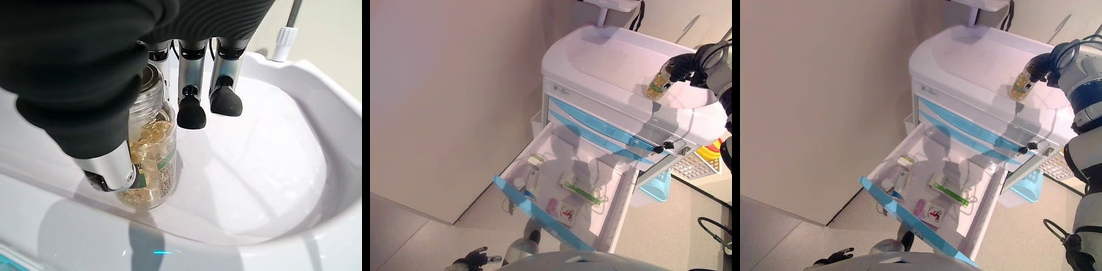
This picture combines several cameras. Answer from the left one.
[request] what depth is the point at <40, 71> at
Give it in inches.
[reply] The point at <40, 71> sits about 1.6 in away.
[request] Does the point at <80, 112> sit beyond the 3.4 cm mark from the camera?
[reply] Yes.
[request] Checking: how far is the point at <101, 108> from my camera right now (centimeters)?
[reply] Somewhere near 5.2 cm.
